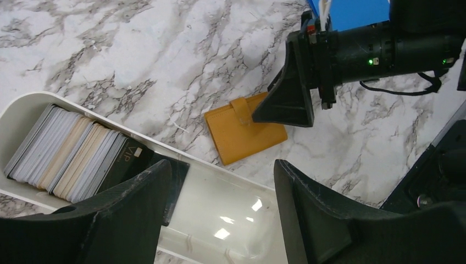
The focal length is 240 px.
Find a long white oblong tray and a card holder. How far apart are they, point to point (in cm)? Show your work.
Long white oblong tray: pixel (223, 229), depth ≈ 32.6 cm
Card holder: pixel (243, 137), depth ≈ 33.8 cm
Difference in the image plane ≈ 12.9 cm
Depth difference = 33.8 − 32.6 = 1.2 cm
Total distance = √(difference in the image plane² + depth difference²) = √(12.9² + 1.2²) = 13.0 cm
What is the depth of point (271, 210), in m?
0.34
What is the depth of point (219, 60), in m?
0.37
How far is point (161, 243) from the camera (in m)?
0.25
